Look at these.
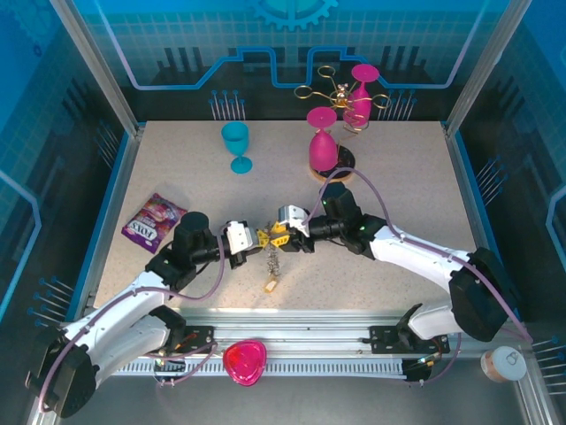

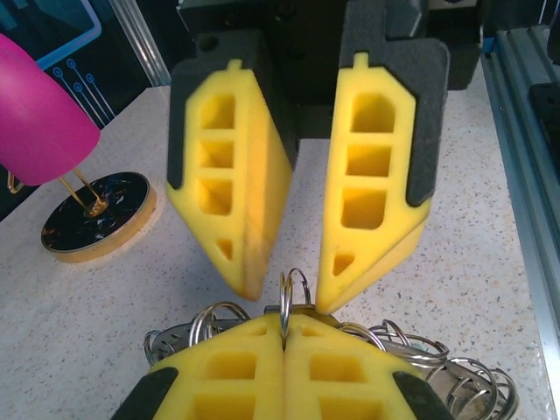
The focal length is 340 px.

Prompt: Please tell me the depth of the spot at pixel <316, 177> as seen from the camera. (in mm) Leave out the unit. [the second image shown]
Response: 428

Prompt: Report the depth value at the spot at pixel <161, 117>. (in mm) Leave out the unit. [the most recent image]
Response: 676

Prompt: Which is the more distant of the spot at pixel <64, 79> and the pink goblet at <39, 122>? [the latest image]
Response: spot at pixel <64, 79>

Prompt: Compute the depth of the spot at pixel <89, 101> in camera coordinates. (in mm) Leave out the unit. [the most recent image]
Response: 690

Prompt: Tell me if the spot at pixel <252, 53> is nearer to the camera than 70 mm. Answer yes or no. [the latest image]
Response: No

